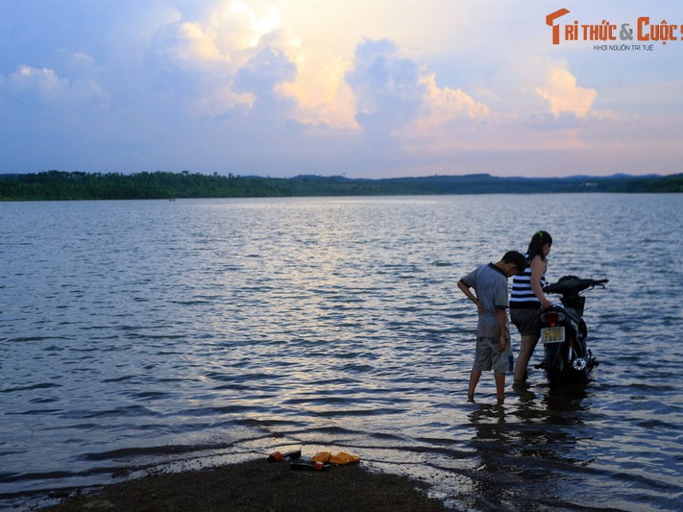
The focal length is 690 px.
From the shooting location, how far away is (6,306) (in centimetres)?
1911

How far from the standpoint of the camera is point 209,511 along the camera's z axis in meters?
5.99

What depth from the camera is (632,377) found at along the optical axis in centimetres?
1132

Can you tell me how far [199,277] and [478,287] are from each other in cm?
1921

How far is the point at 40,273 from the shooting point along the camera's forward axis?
2781 centimetres

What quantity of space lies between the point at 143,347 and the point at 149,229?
55.8 metres

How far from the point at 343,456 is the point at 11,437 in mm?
4282

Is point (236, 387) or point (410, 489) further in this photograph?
point (236, 387)

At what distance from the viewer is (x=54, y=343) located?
14.3 meters

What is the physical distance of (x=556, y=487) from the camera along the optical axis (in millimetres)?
6831

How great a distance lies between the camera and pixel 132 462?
300 inches

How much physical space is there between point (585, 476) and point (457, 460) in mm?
1324

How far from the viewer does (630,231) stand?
189 feet

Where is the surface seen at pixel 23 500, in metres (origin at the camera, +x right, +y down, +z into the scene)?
(-3.05, 2.35, 6.64)

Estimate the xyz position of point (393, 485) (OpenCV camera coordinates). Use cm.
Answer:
(50, 221, 665)

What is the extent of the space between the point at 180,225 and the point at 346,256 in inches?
1748

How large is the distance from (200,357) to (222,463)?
5.69 m

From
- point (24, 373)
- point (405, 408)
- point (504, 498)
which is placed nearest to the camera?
point (504, 498)

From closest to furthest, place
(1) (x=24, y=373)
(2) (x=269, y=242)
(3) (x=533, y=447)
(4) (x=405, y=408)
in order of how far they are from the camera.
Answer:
(3) (x=533, y=447)
(4) (x=405, y=408)
(1) (x=24, y=373)
(2) (x=269, y=242)

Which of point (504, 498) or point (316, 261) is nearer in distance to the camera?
point (504, 498)

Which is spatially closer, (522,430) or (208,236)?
(522,430)

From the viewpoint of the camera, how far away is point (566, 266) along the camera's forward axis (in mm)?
30480

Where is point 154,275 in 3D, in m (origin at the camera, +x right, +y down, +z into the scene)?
(-7.46, 0.77, 27.53)
